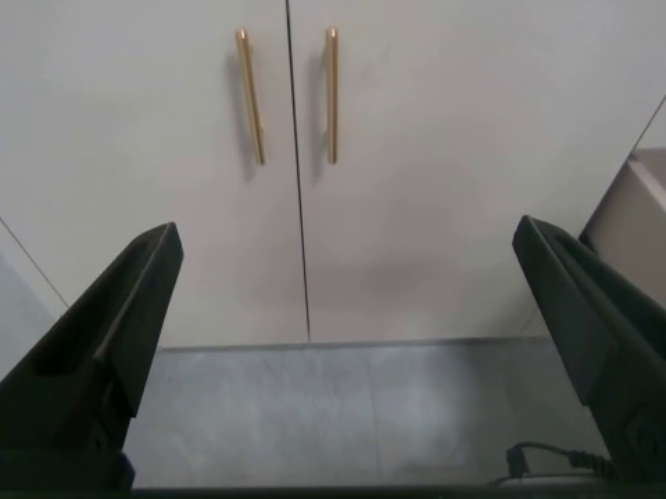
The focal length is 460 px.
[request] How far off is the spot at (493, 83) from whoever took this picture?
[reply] 477 millimeters
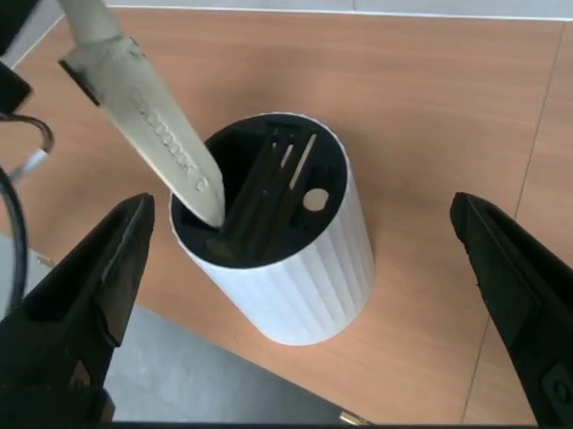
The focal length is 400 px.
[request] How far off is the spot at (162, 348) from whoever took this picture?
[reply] 1385 millimeters
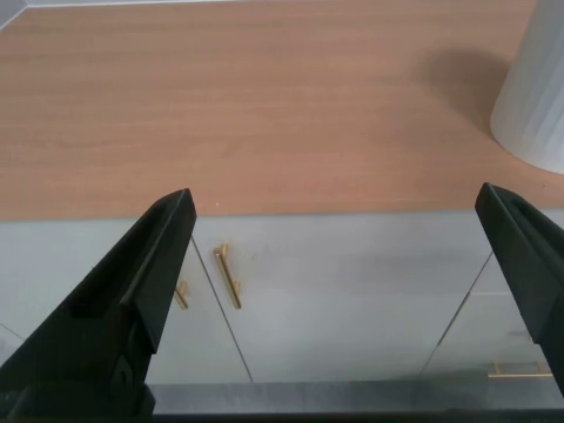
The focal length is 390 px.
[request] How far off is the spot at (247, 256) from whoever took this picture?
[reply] 519 millimeters
